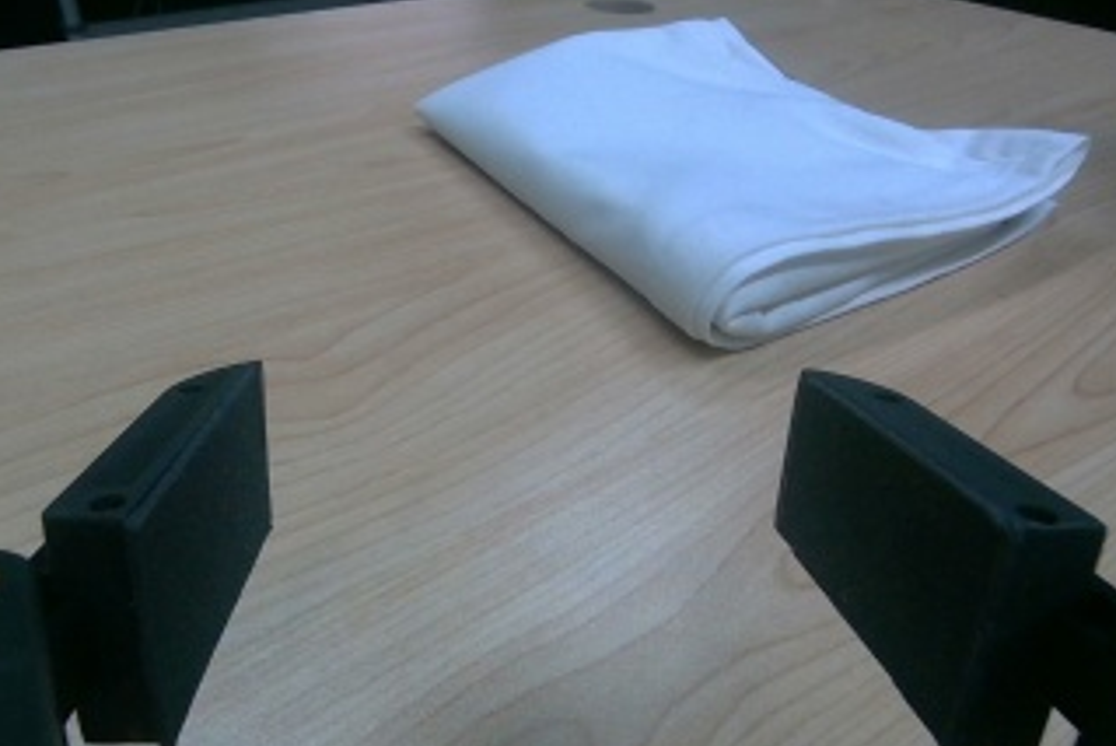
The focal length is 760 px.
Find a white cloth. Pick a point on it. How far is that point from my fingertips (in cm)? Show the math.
Where the fingertips would meet: pixel (516, 401), depth ≈ 11.4 cm
White cloth: pixel (764, 201), depth ≈ 22.5 cm
Forward = object depth - fingertip depth = 22.5 - 11.4 = 11.1 cm
Right of the fingertips ≈ 8.3 cm
Down from the fingertips ≈ -5.2 cm
Distance = √(forward² + right² + down²) = √(11.1² + 8.3² + (-5.2)²) = 14.8 cm
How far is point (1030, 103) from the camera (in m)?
0.385
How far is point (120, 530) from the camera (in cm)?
6.3
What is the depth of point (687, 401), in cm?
19.6
